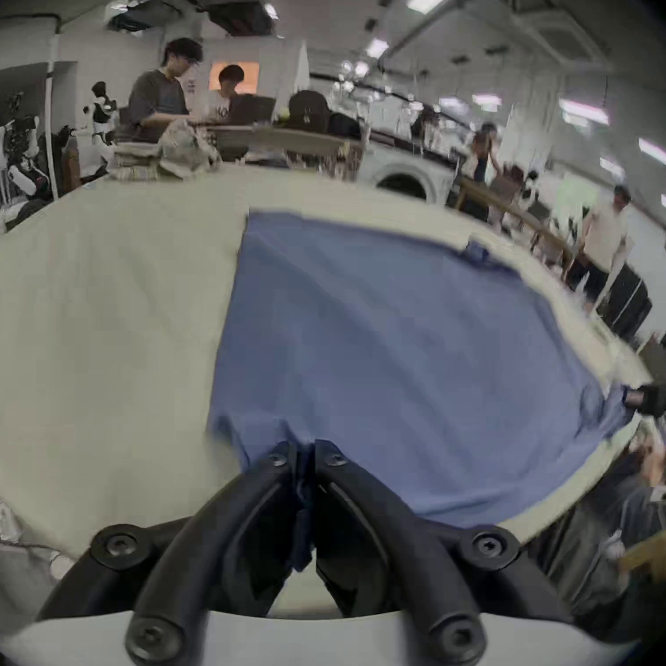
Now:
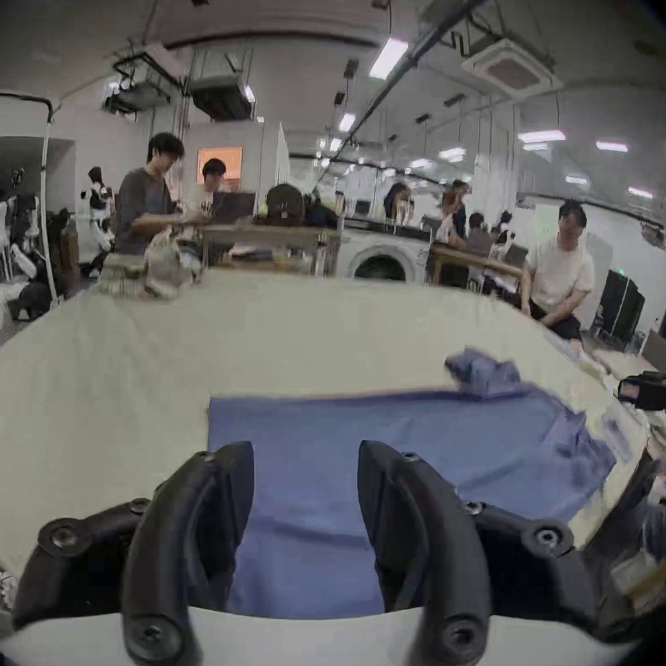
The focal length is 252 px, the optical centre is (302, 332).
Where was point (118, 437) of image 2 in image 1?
[121, 284]
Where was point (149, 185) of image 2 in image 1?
[164, 85]
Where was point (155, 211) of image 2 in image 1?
[168, 110]
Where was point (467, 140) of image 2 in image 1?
[505, 92]
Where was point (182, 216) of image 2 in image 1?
[196, 118]
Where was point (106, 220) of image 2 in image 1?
[111, 133]
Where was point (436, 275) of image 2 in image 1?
[458, 205]
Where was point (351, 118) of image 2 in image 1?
[382, 45]
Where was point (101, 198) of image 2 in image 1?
[105, 112]
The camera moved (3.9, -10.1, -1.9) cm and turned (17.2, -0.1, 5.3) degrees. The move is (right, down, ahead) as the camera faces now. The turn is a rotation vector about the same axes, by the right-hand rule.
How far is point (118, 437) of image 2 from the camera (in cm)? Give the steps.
In image 1: (121, 284)
Lens distortion: too large to triangulate
Depth by eye ≈ 25.3 cm
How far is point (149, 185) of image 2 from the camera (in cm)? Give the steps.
In image 1: (164, 85)
Lens distortion: too large to triangulate
Depth by eye ≈ 124.5 cm
